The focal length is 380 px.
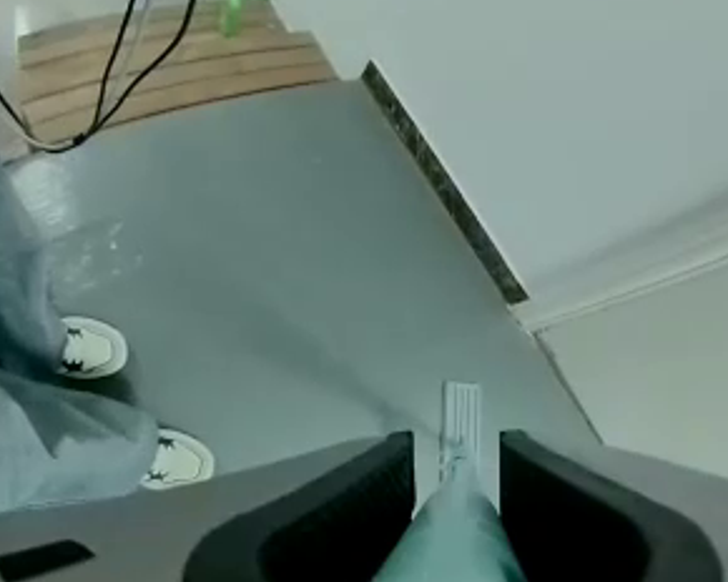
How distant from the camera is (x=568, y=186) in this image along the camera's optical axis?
0.907m

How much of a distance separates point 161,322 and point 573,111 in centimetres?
112.7

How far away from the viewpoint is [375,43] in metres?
1.197

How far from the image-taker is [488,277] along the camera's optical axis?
1.256m

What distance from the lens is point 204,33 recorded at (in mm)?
1343

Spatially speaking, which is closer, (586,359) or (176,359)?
(176,359)

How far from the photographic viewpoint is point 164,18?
134.7cm

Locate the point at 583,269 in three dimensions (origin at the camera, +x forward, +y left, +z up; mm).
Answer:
(990, -640, 51)

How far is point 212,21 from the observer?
1.398 metres

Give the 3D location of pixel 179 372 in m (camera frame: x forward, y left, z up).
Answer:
(0.856, 0.419, -0.188)

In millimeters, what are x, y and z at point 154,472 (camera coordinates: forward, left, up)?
(764, 451, -386)

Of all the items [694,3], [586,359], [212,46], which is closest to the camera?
[694,3]

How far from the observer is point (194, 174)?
1.004 meters

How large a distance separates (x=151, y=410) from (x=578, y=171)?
118.3 cm

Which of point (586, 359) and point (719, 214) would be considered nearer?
point (719, 214)

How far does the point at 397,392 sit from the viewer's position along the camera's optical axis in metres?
1.021

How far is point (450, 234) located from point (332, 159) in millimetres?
466

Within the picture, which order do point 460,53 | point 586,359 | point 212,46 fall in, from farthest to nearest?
1. point 212,46
2. point 586,359
3. point 460,53

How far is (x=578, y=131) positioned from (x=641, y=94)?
0.192 meters

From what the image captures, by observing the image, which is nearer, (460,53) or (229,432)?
(229,432)

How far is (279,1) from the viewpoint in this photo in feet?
4.951

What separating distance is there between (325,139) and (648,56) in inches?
38.09

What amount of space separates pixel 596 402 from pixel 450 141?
3.458 feet
